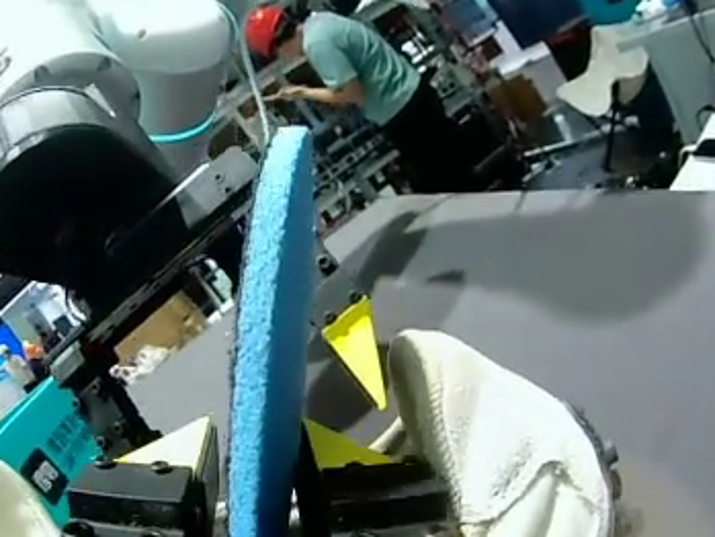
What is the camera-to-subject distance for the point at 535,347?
0.816 ft

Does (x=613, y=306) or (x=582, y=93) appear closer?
(x=613, y=306)

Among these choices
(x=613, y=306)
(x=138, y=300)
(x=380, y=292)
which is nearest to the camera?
(x=138, y=300)

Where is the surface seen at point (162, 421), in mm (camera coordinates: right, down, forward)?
(-265, 217, 537)

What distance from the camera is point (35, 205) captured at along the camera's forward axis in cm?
10.8

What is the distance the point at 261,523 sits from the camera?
2.78 inches

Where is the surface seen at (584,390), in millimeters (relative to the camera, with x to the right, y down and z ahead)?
(118, 60, 194)

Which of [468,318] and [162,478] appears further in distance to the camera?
[468,318]

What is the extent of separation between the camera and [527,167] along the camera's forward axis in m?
2.681

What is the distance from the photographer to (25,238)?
0.372 ft

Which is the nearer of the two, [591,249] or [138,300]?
[138,300]

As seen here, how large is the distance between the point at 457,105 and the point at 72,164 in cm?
267.7

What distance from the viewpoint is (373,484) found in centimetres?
7.9

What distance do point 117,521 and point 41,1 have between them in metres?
0.274

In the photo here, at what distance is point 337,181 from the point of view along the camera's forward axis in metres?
2.336

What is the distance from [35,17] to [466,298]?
14.41 inches

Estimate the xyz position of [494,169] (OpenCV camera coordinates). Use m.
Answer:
(0.889, -0.618, 2.623)

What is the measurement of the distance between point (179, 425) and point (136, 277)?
1.320ft

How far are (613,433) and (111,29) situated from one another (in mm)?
369

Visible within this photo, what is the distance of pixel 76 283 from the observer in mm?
151

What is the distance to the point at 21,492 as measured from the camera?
0.095m

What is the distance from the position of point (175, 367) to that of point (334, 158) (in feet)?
5.779

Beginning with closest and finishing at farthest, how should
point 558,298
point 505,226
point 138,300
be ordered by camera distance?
1. point 138,300
2. point 558,298
3. point 505,226
